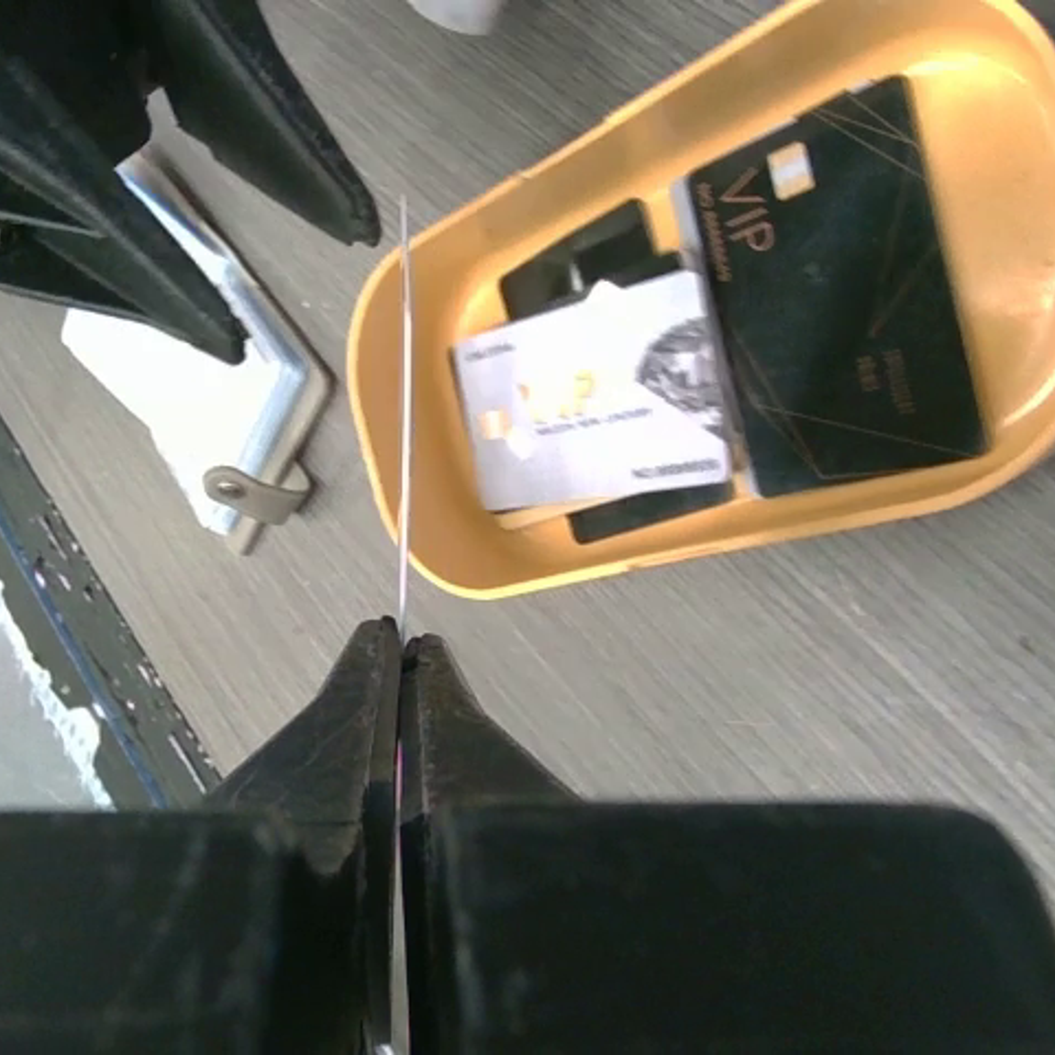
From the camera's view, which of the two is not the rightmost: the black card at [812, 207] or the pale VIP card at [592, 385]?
The pale VIP card.
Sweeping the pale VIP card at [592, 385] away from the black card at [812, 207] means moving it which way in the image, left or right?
Left.
